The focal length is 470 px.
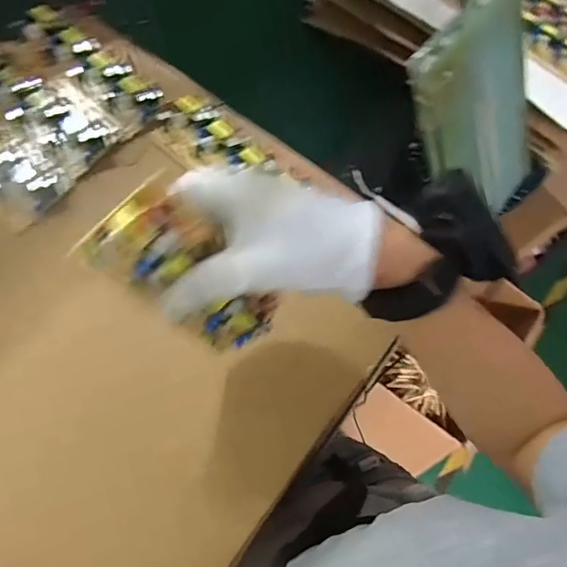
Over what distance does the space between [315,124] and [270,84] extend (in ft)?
0.322

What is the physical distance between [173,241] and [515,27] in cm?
51.0

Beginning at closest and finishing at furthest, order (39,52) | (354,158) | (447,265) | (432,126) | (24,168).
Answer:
(447,265) → (24,168) → (39,52) → (432,126) → (354,158)

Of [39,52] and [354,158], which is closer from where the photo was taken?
[39,52]

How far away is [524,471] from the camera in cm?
29.4

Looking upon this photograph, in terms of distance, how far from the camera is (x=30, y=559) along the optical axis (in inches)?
12.83

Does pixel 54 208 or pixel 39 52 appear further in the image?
pixel 39 52

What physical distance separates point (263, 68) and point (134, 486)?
0.688 m

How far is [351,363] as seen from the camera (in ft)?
1.142

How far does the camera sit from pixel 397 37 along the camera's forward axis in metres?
0.673

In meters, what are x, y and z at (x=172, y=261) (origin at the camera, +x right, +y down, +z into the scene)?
(-0.059, -0.010, 0.255)

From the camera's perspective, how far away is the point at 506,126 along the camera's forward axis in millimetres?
607

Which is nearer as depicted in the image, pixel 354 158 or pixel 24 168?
pixel 24 168

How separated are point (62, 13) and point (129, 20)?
0.436 metres

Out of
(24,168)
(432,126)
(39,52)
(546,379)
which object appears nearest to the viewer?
(546,379)

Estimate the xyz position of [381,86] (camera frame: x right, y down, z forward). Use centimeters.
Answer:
(15.0, -29.4, 77.3)

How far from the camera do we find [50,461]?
364mm

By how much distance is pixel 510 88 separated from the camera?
58.3 cm

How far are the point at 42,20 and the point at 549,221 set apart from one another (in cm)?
99.9

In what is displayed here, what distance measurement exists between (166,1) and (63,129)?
525 mm

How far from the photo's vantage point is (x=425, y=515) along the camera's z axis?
24.6 centimetres

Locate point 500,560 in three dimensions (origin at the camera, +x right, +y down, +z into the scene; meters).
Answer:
(0.096, 0.123, 0.195)

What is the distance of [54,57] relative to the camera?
0.420 meters
